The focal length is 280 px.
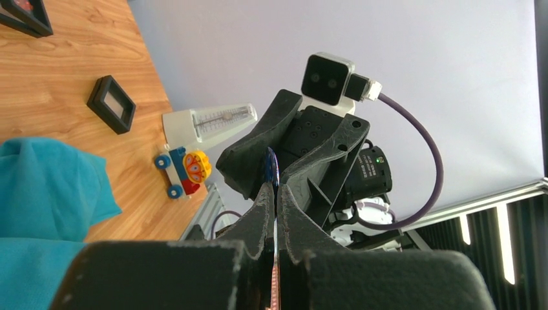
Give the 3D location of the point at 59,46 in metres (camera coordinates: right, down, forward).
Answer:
(-0.307, -0.156, 0.387)

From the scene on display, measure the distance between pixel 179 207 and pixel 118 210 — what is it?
0.634 ft

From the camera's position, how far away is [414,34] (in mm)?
696

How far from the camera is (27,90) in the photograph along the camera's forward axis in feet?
1.044

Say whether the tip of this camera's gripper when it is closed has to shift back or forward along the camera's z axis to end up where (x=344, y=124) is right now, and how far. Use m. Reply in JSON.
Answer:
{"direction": "forward", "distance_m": 0.080}

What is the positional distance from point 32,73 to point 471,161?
0.980 m

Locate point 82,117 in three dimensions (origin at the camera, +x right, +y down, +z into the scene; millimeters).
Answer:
(-276, -57, 388)

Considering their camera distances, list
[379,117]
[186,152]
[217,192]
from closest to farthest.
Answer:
[186,152], [379,117], [217,192]

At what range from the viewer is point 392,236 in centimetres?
56.0

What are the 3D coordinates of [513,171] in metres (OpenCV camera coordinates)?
(0.687, 0.040, 0.809)

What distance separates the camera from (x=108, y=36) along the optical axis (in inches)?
20.23

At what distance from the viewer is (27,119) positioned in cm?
30.8

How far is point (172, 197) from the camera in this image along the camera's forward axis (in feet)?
1.802

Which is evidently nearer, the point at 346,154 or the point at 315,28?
the point at 346,154

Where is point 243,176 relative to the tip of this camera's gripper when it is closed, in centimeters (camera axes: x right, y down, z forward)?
(-2.3, -0.4, 4.3)

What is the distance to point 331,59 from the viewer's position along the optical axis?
25.6cm

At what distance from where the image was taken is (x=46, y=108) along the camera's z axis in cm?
33.6

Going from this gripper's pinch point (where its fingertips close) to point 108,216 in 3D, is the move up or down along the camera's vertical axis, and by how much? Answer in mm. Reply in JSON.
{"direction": "down", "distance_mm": 61}

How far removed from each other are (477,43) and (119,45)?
2.732ft

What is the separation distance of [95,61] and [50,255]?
365 millimetres

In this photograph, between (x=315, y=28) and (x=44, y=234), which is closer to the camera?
(x=44, y=234)

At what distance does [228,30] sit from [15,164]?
56.7 cm

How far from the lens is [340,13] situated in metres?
0.685

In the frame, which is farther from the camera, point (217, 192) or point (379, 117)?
point (217, 192)

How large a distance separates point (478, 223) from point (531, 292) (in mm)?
720

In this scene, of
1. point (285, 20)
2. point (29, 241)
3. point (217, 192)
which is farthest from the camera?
point (217, 192)

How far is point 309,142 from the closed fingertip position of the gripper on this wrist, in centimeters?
10.3
